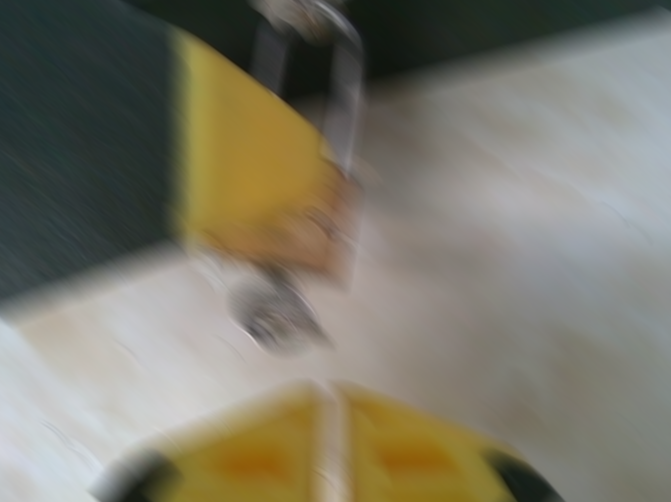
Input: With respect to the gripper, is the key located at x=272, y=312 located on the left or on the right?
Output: left
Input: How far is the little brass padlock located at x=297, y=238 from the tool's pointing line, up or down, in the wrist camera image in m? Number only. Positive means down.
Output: -0.030
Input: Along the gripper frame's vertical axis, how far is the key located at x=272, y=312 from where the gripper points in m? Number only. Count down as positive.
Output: -0.012
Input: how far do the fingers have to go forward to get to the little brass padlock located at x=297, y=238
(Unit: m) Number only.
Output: 0.021
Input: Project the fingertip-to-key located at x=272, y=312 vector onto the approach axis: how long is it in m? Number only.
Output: 0.019
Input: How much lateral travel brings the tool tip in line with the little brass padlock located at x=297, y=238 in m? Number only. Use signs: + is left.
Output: +0.008
